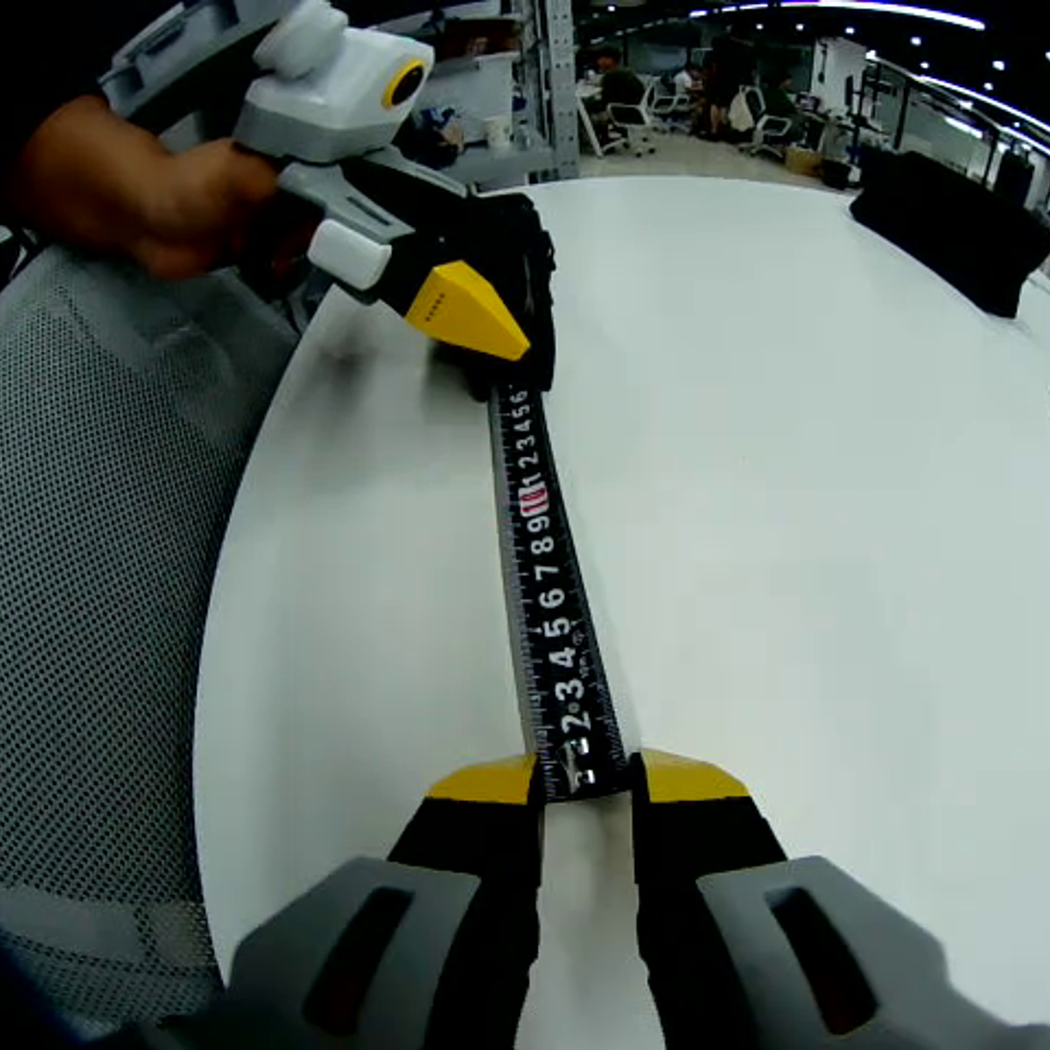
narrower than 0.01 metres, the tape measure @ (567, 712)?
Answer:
no
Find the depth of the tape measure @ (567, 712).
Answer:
12.0 centimetres
